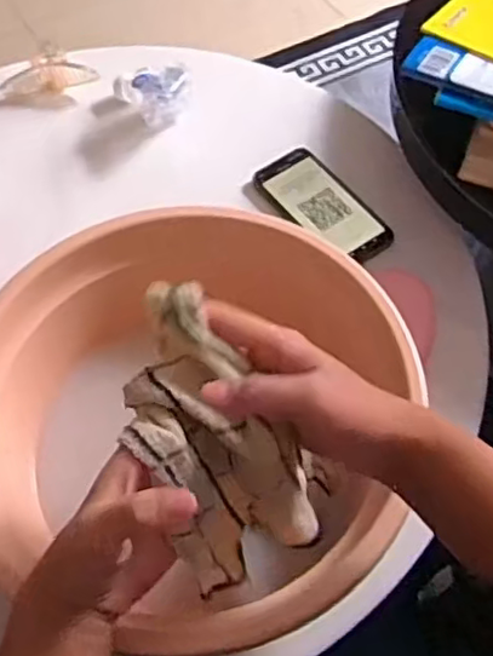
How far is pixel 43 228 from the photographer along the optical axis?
833 millimetres

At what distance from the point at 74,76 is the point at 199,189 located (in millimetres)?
234

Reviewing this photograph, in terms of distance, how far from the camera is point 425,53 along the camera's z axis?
70.7cm

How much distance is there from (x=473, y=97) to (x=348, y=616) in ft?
1.557

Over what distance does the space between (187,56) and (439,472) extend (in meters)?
0.771

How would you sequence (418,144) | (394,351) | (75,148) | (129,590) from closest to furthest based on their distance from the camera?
1. (129,590)
2. (394,351)
3. (418,144)
4. (75,148)

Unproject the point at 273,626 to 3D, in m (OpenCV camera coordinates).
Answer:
(0.018, 0.201, 0.510)

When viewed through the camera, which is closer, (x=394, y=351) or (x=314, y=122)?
(x=394, y=351)

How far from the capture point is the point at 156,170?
88.5 centimetres

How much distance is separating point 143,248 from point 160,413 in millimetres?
238

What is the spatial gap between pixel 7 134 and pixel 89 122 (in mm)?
100

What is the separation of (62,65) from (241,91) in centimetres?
22.8

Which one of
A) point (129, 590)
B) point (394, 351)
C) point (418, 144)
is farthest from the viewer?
point (418, 144)

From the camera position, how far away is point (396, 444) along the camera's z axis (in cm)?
42.6

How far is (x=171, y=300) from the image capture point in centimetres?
46.0

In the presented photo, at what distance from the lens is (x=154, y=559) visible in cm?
45.7

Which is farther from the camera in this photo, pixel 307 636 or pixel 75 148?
pixel 75 148

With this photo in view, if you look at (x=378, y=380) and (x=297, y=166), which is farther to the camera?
(x=297, y=166)

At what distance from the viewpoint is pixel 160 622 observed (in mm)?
517

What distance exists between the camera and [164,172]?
0.883 m

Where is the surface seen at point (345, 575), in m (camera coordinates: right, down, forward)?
(0.068, 0.171, 0.522)

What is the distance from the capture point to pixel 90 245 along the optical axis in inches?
25.43

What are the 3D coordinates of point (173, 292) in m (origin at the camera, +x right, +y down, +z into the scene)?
(-0.045, -0.022, 0.461)
